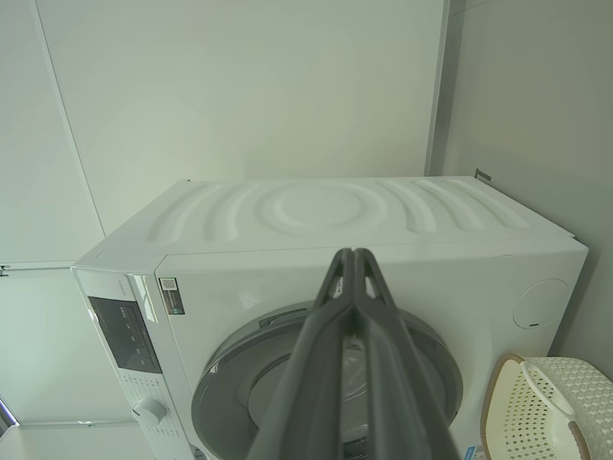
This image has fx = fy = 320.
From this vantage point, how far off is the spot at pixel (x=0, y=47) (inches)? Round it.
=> 36in
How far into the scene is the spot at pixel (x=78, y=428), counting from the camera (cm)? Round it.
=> 130cm
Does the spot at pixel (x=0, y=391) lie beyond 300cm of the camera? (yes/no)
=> No
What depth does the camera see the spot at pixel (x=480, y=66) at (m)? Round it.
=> 0.86m
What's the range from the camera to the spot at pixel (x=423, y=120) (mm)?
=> 1005mm
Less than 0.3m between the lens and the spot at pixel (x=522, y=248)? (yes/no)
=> No
